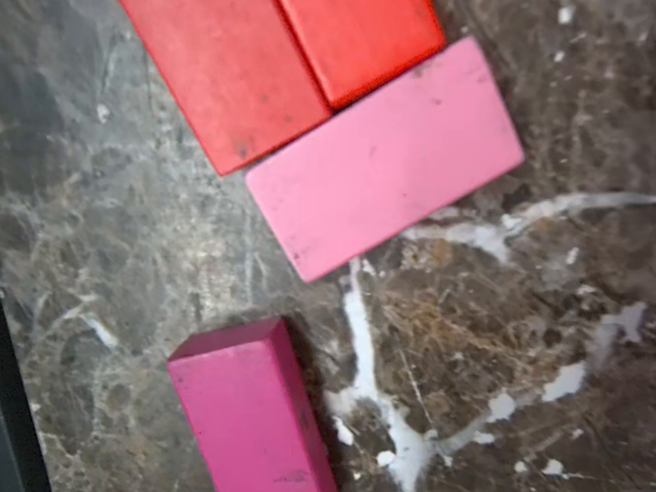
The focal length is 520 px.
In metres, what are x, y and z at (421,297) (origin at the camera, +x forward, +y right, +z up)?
(0.141, 0.027, -0.014)

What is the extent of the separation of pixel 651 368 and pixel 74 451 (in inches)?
6.91

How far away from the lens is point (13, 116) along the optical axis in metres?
0.147

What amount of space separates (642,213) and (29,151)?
159 mm

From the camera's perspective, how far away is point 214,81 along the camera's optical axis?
0.403ft

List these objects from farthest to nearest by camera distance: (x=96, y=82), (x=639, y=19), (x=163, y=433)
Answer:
(x=163, y=433)
(x=96, y=82)
(x=639, y=19)

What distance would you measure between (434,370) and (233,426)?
0.187 ft

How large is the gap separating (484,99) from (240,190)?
0.217 feet

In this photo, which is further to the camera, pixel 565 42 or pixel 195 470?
pixel 195 470

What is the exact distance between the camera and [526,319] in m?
0.138

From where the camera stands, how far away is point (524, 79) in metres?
0.123

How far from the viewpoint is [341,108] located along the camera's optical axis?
12.3cm

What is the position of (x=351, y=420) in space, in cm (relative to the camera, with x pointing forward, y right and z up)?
(15.4, 0.8, -4.9)

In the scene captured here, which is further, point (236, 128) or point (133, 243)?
point (133, 243)

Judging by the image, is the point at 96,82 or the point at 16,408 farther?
the point at 16,408

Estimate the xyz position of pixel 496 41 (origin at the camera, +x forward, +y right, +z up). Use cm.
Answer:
(12.3, 4.1, 4.5)

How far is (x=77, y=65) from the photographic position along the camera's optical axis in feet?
0.466

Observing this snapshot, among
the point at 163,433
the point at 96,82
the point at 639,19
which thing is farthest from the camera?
the point at 163,433

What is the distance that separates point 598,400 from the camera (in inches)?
5.55

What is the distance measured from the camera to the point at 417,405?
0.150 meters

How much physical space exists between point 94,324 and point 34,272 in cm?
2.0

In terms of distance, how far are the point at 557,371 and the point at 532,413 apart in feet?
0.048

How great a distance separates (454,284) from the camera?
0.139m
